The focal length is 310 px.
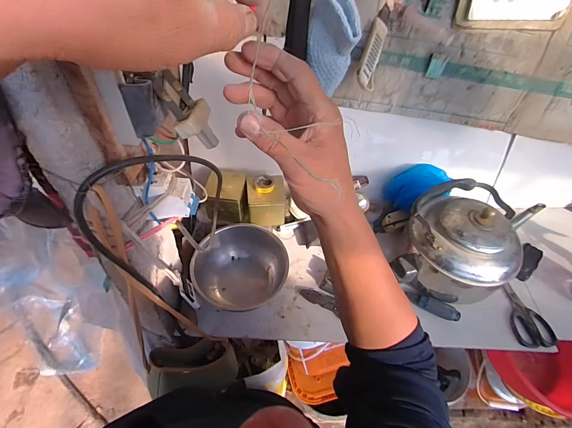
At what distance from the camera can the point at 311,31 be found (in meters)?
0.373

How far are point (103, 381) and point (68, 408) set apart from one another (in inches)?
6.36

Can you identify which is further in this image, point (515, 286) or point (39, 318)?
point (39, 318)

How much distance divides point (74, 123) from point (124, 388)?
152.7 cm

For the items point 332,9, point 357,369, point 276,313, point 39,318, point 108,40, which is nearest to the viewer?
point 108,40

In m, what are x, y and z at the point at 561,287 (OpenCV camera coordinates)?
(0.649, 0.175, 0.728)

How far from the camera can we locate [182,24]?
141 mm

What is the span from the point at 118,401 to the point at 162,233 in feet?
4.247

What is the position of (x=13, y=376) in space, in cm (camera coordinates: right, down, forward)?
(-123.0, 73.4, 139.3)

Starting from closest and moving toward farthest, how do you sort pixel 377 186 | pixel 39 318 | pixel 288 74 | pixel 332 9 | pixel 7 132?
pixel 288 74
pixel 7 132
pixel 332 9
pixel 377 186
pixel 39 318

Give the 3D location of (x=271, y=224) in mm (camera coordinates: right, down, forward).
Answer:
(-36, 26, 756)

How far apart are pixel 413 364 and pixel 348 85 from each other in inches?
22.44

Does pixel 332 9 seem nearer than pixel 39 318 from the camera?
Yes

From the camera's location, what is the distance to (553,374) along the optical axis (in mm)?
943

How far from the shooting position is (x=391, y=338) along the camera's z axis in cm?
34.7

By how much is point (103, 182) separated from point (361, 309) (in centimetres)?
31.6

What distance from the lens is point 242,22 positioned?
175 mm

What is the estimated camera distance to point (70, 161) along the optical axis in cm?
30.6

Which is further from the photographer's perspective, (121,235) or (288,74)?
(121,235)

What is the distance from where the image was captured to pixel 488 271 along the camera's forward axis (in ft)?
1.984

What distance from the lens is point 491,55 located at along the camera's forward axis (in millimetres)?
669

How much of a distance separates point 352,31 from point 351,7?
2.5 centimetres

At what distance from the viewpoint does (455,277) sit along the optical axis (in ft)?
1.963
